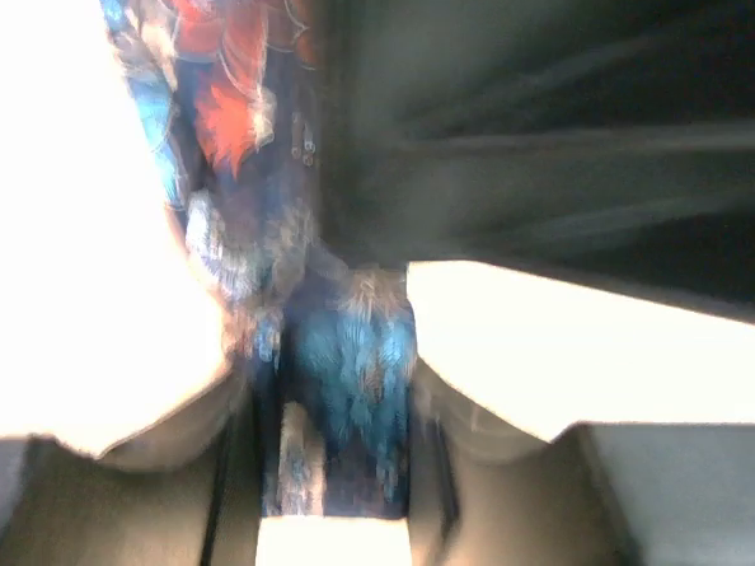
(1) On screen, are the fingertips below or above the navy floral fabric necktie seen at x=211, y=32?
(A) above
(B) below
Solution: B
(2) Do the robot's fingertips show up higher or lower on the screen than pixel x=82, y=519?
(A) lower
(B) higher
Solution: B
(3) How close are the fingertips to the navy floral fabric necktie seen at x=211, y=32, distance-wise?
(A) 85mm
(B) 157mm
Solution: A
